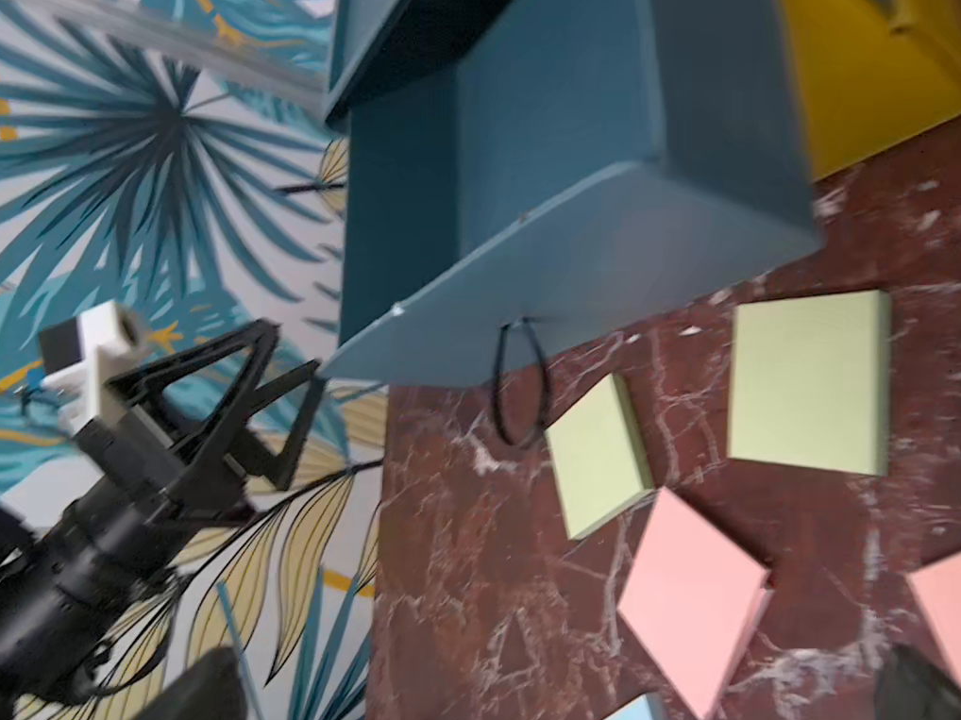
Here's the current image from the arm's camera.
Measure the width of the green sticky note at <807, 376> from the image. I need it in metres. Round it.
My estimate is 0.08m.
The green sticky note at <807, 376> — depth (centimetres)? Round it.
31cm or so.
